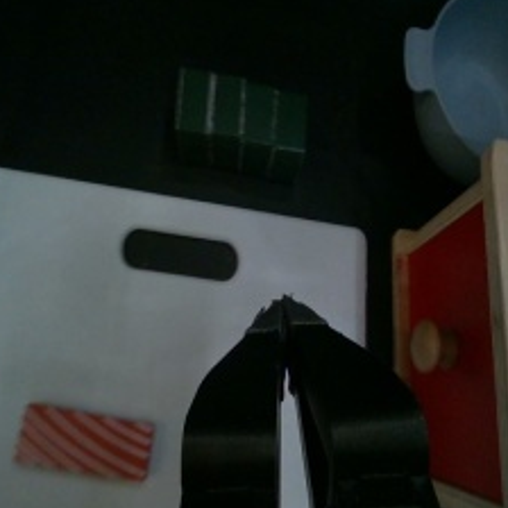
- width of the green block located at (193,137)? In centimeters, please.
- It measures about 2.0 centimeters.
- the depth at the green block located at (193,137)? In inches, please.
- Looks like 9.0 inches.
